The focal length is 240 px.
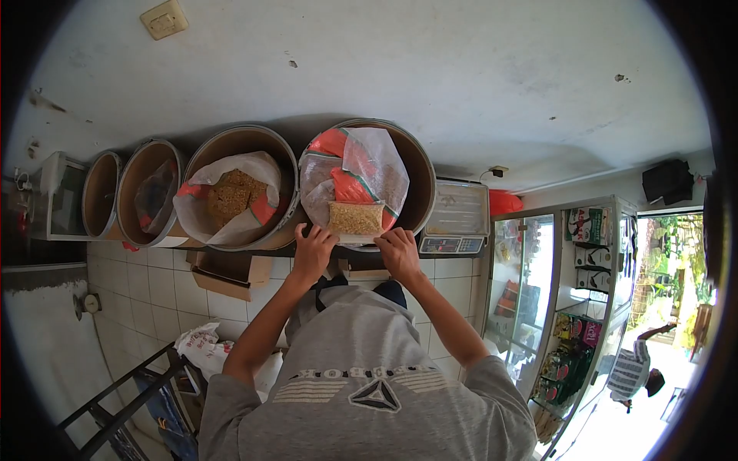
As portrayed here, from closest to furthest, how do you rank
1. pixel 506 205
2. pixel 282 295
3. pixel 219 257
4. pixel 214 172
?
pixel 282 295 → pixel 214 172 → pixel 219 257 → pixel 506 205

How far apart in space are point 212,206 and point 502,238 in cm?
155.3

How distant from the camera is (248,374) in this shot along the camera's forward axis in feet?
1.056

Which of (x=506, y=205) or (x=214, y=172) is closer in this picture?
(x=214, y=172)

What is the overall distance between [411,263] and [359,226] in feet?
0.500

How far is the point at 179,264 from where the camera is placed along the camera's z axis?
1.222m

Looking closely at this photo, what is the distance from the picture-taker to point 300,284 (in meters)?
0.470

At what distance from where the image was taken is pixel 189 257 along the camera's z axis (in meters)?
1.090

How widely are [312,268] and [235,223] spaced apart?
0.248m

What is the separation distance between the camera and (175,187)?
0.629 metres

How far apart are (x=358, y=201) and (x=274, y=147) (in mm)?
293

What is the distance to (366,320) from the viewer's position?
1.278 ft

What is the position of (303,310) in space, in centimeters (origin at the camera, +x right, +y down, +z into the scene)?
(-12.8, 17.2, 47.9)

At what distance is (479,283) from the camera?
4.756 feet

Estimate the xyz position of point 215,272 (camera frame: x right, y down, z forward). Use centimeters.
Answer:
(-79.6, 22.7, 109.3)

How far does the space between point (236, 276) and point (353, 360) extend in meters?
1.050

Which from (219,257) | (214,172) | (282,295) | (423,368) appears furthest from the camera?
(219,257)

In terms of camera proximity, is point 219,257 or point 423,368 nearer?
point 423,368

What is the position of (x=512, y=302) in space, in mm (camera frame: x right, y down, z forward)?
(1050, 504, 1362)

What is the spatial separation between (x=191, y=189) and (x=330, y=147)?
41.5cm

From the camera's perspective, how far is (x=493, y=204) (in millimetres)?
1418

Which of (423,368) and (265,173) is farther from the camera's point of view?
(265,173)

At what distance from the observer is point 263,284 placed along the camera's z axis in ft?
3.950
